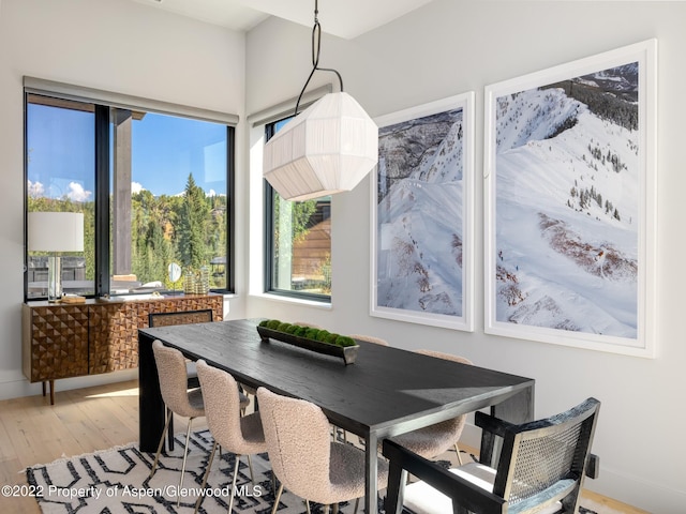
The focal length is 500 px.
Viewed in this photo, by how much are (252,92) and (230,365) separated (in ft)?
12.9

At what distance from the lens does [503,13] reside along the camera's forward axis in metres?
3.04

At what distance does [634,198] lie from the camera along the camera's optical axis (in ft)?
8.05

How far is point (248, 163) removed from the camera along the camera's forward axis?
554 centimetres

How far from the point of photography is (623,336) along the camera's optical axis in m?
2.49

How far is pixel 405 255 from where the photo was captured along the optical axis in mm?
3666

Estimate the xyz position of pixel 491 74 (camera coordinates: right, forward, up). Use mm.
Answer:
(914, 3109, 1125)

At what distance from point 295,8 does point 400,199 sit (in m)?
1.53

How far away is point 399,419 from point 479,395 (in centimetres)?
41

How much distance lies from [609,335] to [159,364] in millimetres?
2265

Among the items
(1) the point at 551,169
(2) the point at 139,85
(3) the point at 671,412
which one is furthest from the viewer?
(2) the point at 139,85

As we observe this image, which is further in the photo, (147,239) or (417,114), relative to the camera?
(147,239)

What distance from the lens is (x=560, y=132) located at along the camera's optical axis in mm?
2750

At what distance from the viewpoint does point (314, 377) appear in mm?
2043

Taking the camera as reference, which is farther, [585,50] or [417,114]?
[417,114]

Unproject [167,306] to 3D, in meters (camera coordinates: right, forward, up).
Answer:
(-1.61, 4.64, -0.46)

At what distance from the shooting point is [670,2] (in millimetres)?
2350

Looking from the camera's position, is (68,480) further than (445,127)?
No

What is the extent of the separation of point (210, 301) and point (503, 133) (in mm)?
3190

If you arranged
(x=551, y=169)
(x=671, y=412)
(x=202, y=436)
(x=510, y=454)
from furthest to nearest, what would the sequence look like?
(x=202, y=436), (x=551, y=169), (x=671, y=412), (x=510, y=454)

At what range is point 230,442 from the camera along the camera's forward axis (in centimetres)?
204

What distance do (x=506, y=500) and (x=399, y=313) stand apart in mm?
2423

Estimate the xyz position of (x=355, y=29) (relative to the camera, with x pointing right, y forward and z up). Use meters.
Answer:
(0.10, 3.92, 1.77)
